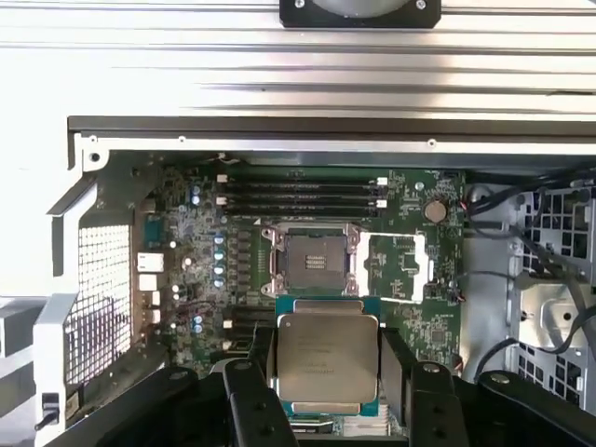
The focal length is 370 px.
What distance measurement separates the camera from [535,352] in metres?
0.34

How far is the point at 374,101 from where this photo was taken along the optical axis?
14.11 inches

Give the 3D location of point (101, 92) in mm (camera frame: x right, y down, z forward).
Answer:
(-201, -138, 372)

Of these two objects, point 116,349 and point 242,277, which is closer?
point 116,349

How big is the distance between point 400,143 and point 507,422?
145 mm

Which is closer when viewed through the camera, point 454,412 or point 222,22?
point 454,412

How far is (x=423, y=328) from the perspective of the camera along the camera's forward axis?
0.36 meters

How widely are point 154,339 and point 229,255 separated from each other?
0.11 meters

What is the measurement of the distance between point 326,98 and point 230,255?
0.18 m

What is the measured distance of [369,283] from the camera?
0.35 metres

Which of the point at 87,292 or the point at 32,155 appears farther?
the point at 87,292

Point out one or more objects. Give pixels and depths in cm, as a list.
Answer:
- cpu (328, 358): 15.7 cm

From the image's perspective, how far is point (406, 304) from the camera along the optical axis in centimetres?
36.0

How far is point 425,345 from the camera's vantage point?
362 mm

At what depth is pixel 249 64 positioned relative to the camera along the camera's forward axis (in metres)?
0.36

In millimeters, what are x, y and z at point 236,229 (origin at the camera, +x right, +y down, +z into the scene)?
(-60, 1, 355)

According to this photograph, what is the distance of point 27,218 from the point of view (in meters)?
0.38

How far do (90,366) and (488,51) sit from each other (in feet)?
1.45
